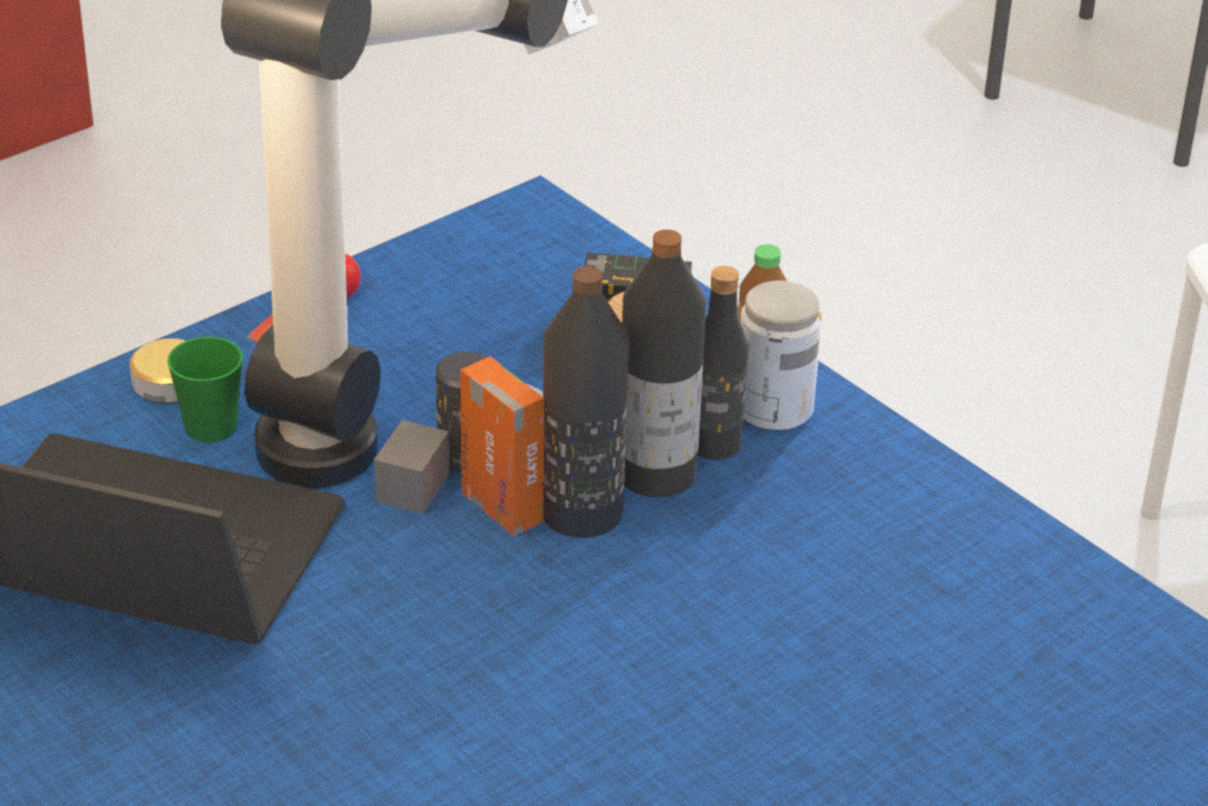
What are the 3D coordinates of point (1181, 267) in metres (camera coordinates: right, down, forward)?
(0.964, -0.226, 4.319)

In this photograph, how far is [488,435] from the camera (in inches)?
107.13

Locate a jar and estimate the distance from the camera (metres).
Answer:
(780, 354), 2.847 metres

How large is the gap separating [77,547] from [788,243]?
201.2 cm

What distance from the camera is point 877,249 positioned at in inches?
170.90

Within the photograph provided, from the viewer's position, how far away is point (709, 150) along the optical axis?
15.025 ft

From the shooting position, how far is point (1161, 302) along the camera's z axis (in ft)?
13.898

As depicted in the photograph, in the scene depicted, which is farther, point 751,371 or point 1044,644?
point 751,371

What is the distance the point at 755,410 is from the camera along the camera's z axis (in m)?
2.903

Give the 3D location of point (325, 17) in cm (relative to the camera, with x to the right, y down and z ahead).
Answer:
(-26.8, -37.0, 248.4)

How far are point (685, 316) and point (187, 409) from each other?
1.891 feet

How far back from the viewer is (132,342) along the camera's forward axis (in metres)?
4.083

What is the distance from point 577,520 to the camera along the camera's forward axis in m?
2.748

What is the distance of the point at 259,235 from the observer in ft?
14.212

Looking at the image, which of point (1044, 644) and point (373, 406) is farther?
point (373, 406)

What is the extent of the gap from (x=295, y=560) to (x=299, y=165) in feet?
1.365

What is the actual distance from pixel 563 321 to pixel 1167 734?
727 mm
